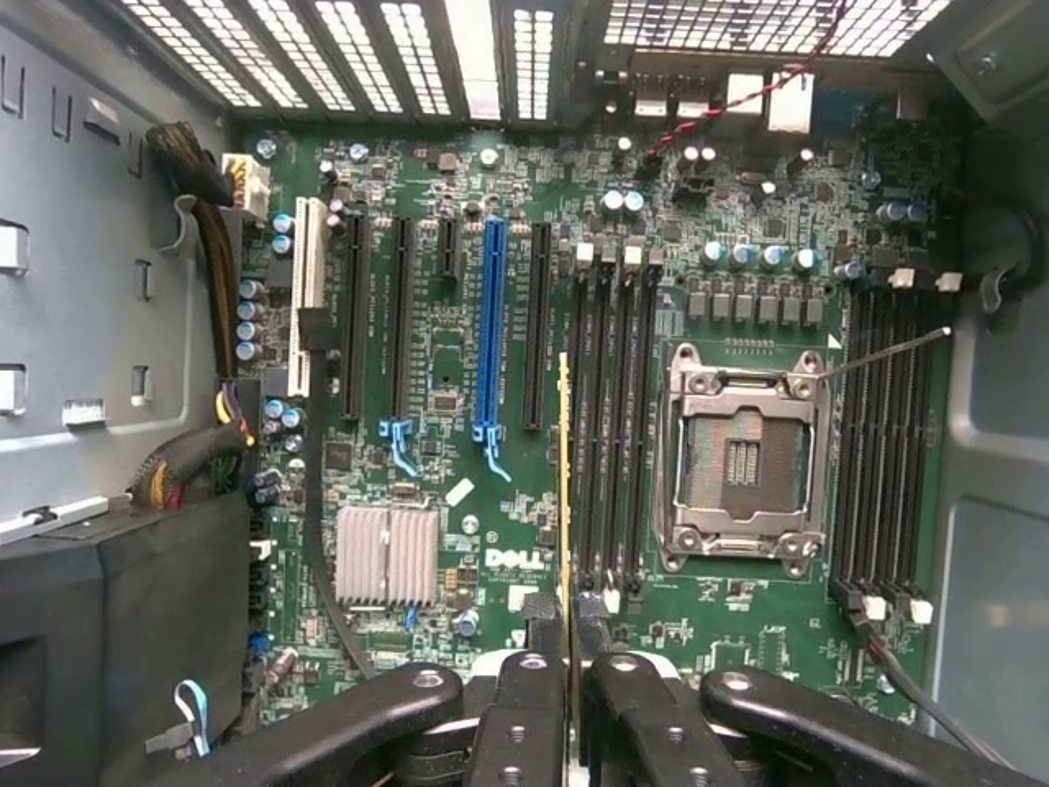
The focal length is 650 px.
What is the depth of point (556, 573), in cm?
29.1
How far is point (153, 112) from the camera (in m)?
0.23
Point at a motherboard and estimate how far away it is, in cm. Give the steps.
Position in the image: (658, 299)
Endpoints: (264, 407), (943, 407)
Apparent size = 943 - 264 = 679 px
Physical size: about 30.5 cm
Distance = focal length * physical size / apparent size = 650 * 30.5 / 679 = 29.2 cm
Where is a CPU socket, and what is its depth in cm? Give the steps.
Position in the image: (741, 433)
Endpoints: (736, 556), (746, 370)
Apparent size = sqrt((746 - 736)^2 + (556 - 370)^2) = 186 px
Physical size: about 8.4 cm
Distance = focal length * physical size / apparent size = 650 * 8.4 / 186 = 29.4 cm
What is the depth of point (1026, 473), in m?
0.25
